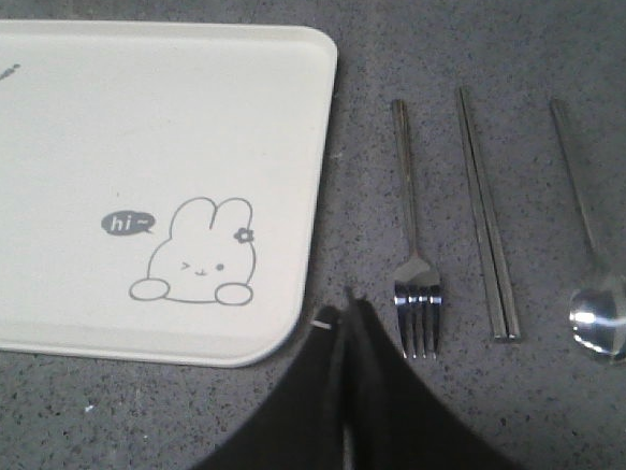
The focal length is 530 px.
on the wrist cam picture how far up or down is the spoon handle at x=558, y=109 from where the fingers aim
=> up 0.2 cm
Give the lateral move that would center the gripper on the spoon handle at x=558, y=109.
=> right 14.5 cm
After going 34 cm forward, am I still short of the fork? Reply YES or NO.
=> NO
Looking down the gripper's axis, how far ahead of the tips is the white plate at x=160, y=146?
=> about 24.5 cm
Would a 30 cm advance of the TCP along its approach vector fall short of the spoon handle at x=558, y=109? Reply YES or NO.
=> NO
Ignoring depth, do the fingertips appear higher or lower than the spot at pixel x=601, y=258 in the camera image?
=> lower
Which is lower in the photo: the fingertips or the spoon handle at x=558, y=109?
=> the fingertips
